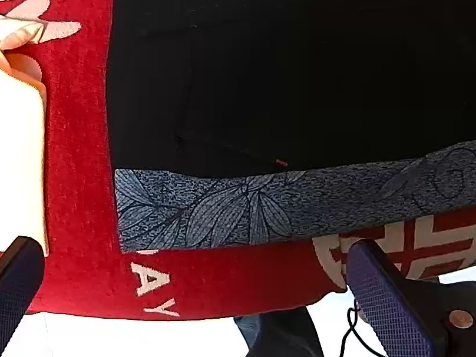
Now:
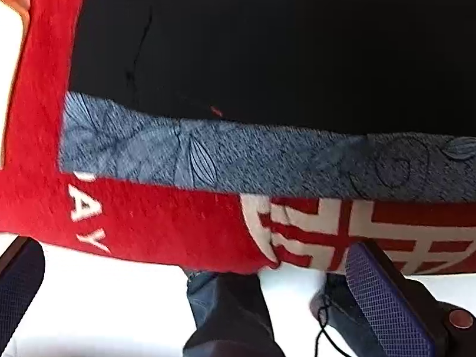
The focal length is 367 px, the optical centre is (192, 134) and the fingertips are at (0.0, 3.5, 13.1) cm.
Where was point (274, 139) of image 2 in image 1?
[343, 179]
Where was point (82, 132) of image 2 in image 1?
[141, 209]
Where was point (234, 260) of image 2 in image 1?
[307, 298]
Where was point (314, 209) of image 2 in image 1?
[380, 234]
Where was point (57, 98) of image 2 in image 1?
[99, 174]
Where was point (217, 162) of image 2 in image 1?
[291, 213]
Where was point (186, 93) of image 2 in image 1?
[245, 147]
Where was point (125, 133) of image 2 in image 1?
[188, 202]
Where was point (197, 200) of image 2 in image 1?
[270, 252]
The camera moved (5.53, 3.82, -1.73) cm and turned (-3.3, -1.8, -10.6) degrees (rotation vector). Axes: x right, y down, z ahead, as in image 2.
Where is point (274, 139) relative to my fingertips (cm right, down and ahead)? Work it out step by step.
Match in image 1: (343, 179)
Lens distortion: too large to triangulate
Depth by eye ≈ 29.1 cm
Right of the camera ≈ 6.7 cm
Down from the camera ≈ 0.4 cm
Offset = (right, down, depth) - fingertips = (6.7, 0.4, 29.1) - (0.0, 3.5, 13.1) = (6.7, -3.1, 16.0) cm
Is that point where the fingertips would close? no
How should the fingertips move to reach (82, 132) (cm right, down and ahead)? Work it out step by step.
Match in image 1: (141, 209)
Lens distortion: small
Without the rotation = (141, 209) rotated by (3.3, 1.8, 10.6) degrees = (142, 178)
Disparity in x = 142 - 82 = 60 px
Pixels from centre = 142 - 192 = -50 px
Depth = (focal length × move right - pixels from centre × move ahead) / disparity = (367 × 5.53 - (-50) × (-1.73)) / 60 = (2029.51 - 86.5) / 60 = 1943.01 / 60 = 32.4 cm
Right of the camera ≈ -10.0 cm
Down from the camera ≈ -0.2 cm
Offset = (right, down, depth) - fingertips = (-10.0, -0.2, 32.4) - (0.0, 3.5, 13.1) = (-10.0, -3.7, 19.3) cm
Is that point where the fingertips would close? no
